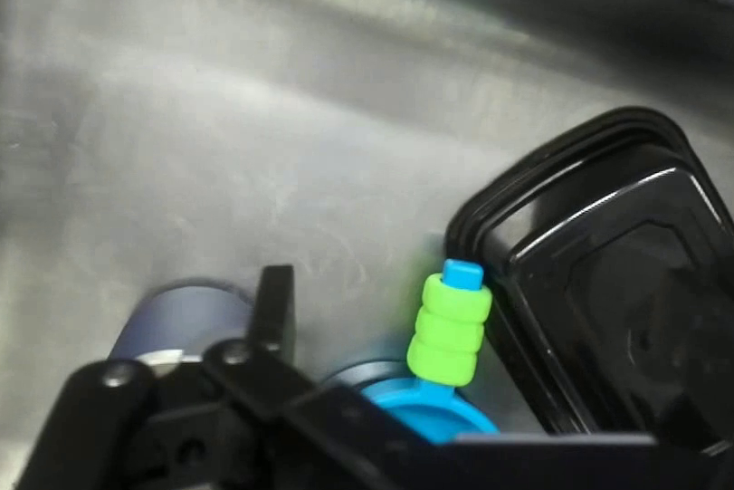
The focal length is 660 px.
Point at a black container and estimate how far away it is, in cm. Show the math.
Pixel: (598, 232)
Opposite edges: (538, 148), (702, 444)
Apparent size = √((702 - 538)² + (444 - 148)²) = 338 px
True size ≈ 18.4 cm
Distance from the camera = focal length · true size / apparent size = 660 · 18.4 / 338 = 35.9 cm
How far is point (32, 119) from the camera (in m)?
0.34
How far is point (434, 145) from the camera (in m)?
0.36
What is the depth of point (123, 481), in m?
0.09
